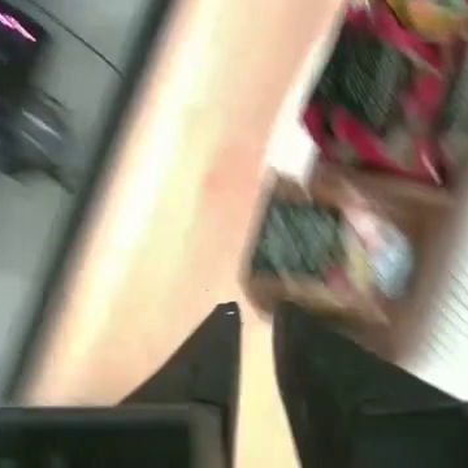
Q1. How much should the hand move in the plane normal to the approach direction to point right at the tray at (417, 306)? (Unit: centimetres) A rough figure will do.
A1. 10 centimetres to the right, 5 centimetres down

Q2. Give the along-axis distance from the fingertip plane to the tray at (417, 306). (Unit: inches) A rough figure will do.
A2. about 4 inches

